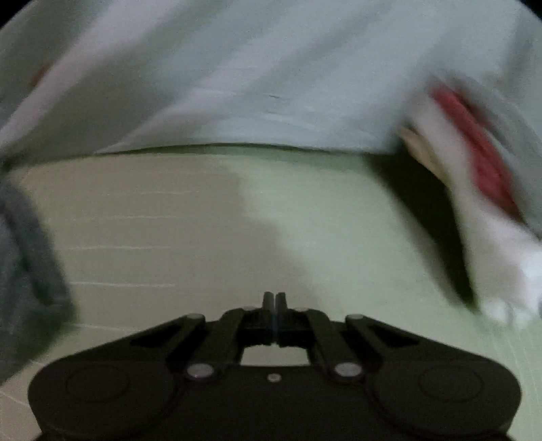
| distance from camera to pixel (x=222, y=61) | 246 mm |
| pixel (x=226, y=272) camera range | 250 mm |
| pixel (x=172, y=202) vs pixel (x=215, y=254) farther | pixel (x=172, y=202) |
| camera range to pixel (x=98, y=54) | 196 mm |
| depth of pixel (x=69, y=256) | 226 mm |
| depth at pixel (x=267, y=240) | 288 mm |
